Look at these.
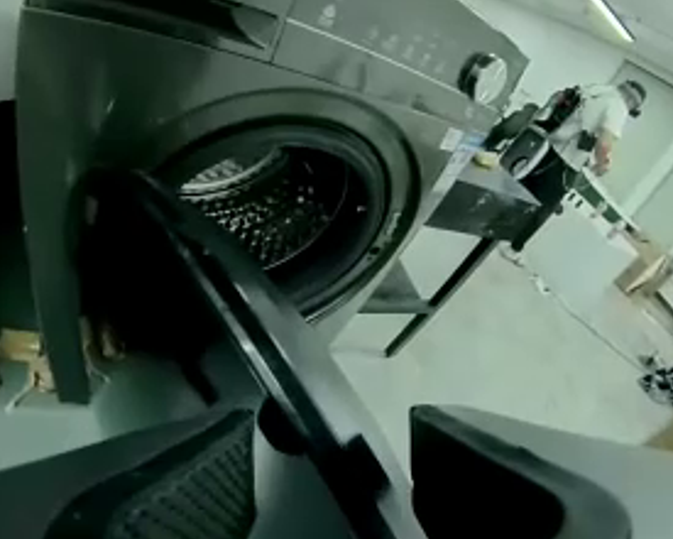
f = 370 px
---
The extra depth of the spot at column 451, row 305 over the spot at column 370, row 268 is 1298 millimetres.
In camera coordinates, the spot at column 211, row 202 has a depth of 846 millimetres.
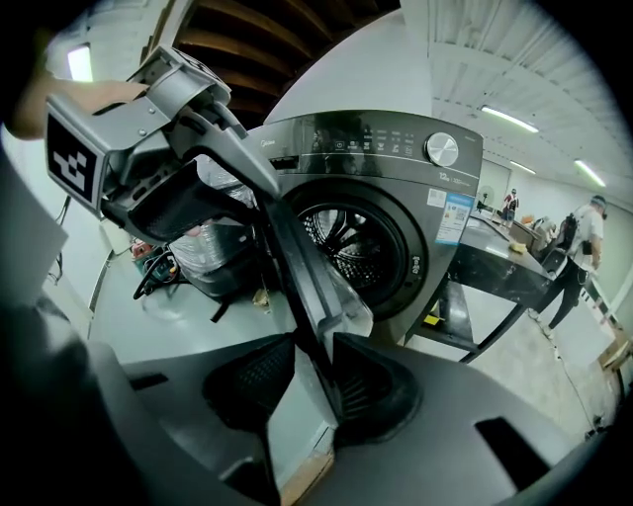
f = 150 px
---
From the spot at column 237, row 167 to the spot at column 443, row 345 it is 1019 millimetres.
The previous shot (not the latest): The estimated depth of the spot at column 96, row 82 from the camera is 238 millimetres.
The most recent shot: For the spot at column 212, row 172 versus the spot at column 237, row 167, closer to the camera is the spot at column 237, row 167.
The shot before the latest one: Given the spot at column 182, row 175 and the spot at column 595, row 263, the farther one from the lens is the spot at column 595, row 263.
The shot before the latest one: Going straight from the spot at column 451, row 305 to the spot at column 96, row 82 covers 1928 millimetres.
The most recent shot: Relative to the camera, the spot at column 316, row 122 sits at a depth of 241 millimetres.
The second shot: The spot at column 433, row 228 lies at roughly 264 millimetres from the camera.
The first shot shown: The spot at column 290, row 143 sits 376 millimetres from the camera.
